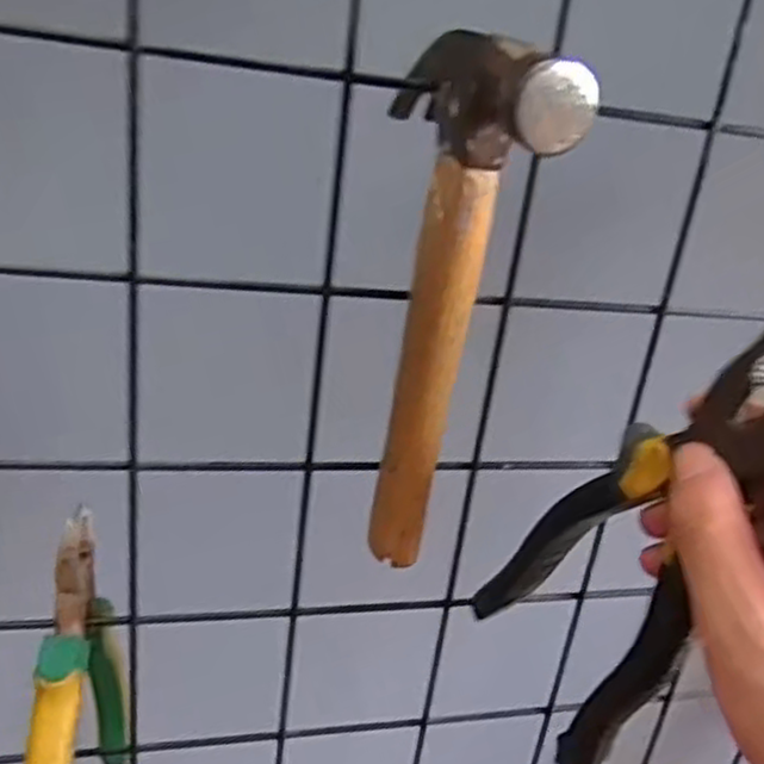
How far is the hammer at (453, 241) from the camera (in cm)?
29.0
